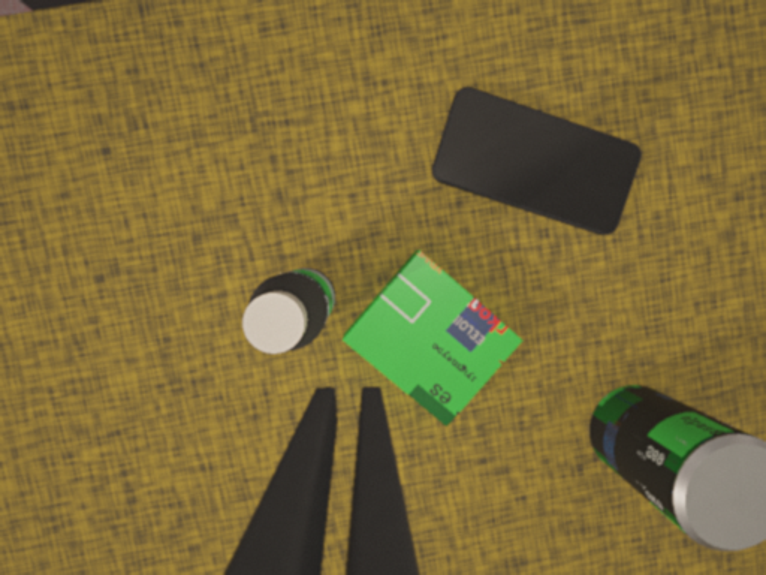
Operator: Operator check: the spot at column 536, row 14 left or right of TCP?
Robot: right
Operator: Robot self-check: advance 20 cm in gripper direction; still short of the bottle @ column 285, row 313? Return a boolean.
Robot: false
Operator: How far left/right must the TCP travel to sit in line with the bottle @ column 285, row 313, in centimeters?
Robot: It's 4.0 cm left.
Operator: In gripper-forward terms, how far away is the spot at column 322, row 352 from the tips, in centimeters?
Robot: 20.9 cm from the fingertips.
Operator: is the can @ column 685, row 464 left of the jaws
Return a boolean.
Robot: false
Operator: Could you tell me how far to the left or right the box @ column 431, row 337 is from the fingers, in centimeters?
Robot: About 4.6 cm right, I think.
